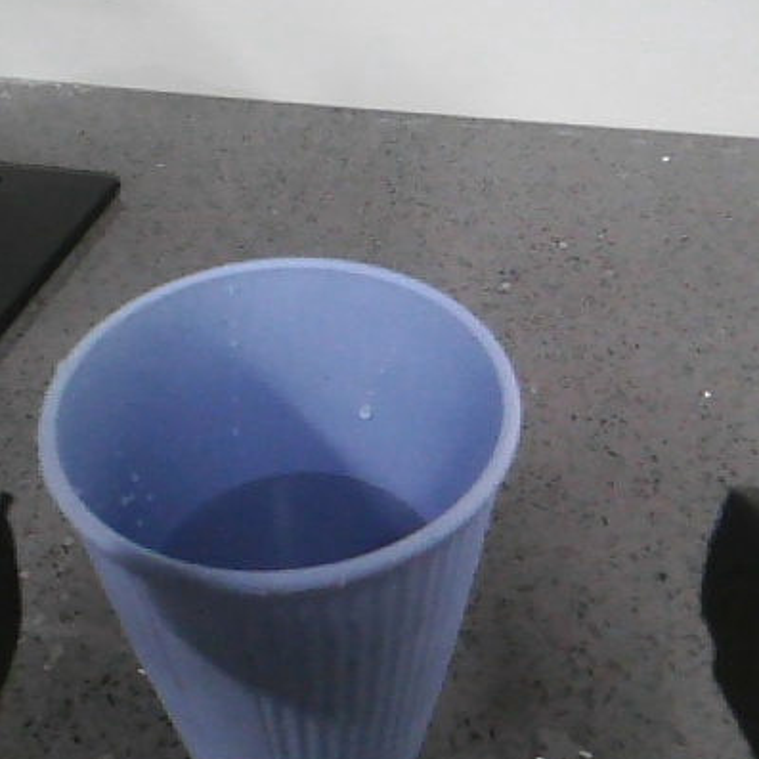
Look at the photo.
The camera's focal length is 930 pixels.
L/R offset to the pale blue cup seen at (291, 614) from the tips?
left 1.2 centimetres
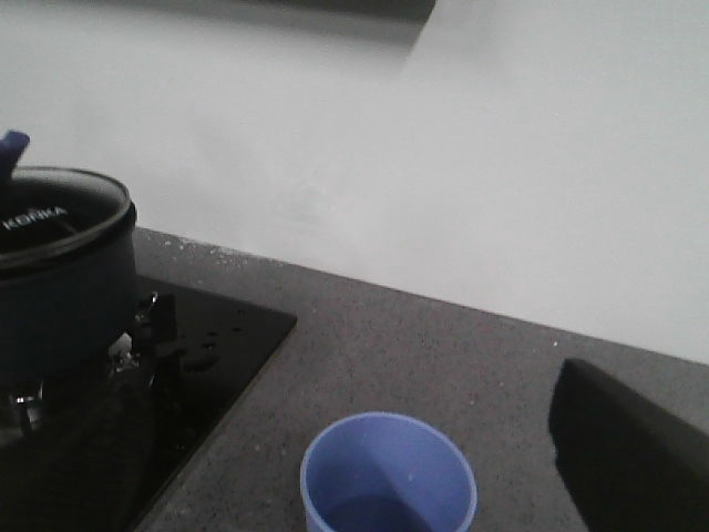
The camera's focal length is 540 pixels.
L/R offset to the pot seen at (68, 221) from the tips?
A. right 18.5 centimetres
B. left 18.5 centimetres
B
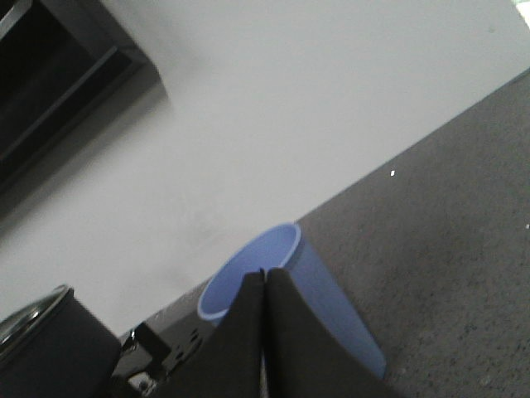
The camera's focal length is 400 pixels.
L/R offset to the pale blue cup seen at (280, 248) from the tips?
right 1.0 centimetres
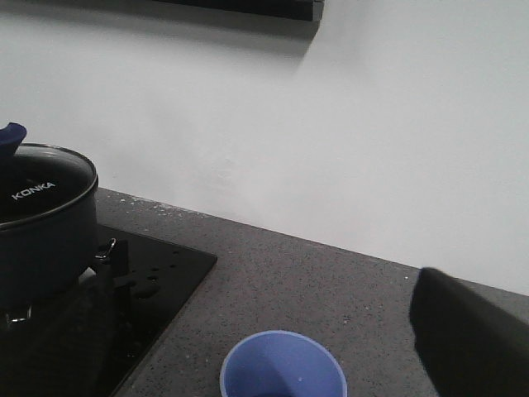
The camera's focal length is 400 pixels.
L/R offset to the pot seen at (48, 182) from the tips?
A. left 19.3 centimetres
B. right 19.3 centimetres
A
